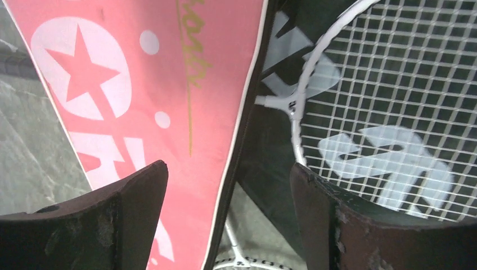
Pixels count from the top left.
To place the white racket at (385, 127) at the pink SPORT cover at (144, 62), the robot would have to move it horizontally to the left in the image.
For the pink SPORT cover at (144, 62) versus the white racket at (385, 127) in the camera frame, the vertical direction is up.
